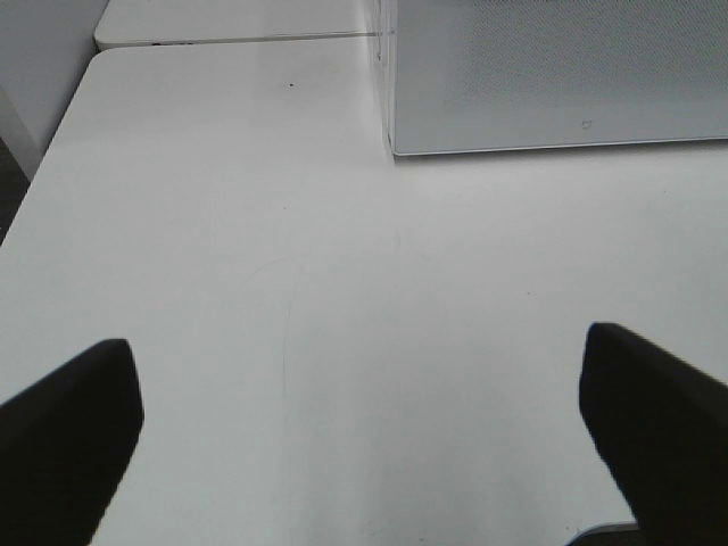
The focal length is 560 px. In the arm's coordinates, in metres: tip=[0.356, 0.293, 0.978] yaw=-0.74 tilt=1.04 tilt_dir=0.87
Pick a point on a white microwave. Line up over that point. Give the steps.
White microwave: at (484, 74)
Where the gripper would land: below the image
Offset right in the image ≈ 0.095 m
Offset up in the image ≈ 0.357 m
Image right, in the arm's axes = (cos(yaw), sin(yaw)) = (cos(-0.74), sin(-0.74)) = (0.738, -0.674)
Image up, in the arm's axes = (-sin(yaw), cos(yaw)) = (0.674, 0.738)
Move = offset right · image right + offset up · image up = 0.095 · (0.738, -0.674) + 0.357 · (0.674, 0.738) = (0.311, 0.199) m
Goal = tip + move = (0.356, 0.293) + (0.311, 0.199) = (0.667, 0.492) m
Length of the move = √(0.311² + 0.199²) = 0.369 m
Lined up before moving (within 0.02 m)? 0.369 ≥ 0.02, so no
